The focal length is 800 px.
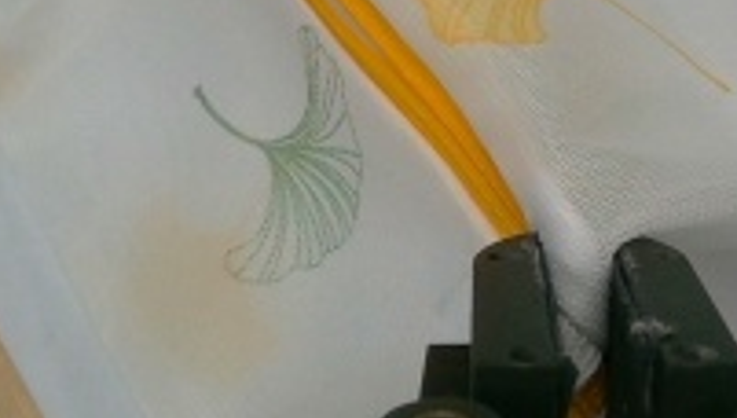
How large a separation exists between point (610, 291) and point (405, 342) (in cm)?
6.9

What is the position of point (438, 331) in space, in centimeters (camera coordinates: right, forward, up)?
(1.4, 15.8, -2.4)

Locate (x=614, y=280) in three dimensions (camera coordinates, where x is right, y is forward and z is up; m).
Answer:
(0.030, 0.095, -0.009)

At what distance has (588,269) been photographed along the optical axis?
10.3cm

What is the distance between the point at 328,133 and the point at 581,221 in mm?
90

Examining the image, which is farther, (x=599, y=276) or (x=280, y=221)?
(x=280, y=221)

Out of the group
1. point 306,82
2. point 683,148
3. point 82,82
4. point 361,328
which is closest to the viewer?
point 683,148

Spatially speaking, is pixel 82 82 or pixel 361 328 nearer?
pixel 361 328

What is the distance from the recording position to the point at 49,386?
19.4 cm

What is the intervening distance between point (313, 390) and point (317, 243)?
32 millimetres

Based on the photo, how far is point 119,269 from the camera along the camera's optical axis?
202 millimetres

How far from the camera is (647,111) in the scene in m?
0.139

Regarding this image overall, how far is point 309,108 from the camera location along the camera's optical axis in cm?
19.3

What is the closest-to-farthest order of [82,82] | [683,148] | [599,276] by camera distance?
1. [599,276]
2. [683,148]
3. [82,82]

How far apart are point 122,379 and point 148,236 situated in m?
0.034

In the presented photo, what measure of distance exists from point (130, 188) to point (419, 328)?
0.089m

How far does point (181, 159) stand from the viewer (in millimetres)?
208

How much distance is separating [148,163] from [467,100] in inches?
3.90

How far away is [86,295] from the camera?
20.2 centimetres

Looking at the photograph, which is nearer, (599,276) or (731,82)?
(599,276)

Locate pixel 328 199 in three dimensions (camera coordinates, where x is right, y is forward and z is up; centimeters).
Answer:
(-0.8, 18.3, 0.2)

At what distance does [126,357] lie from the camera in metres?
0.191

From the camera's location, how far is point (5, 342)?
0.205m
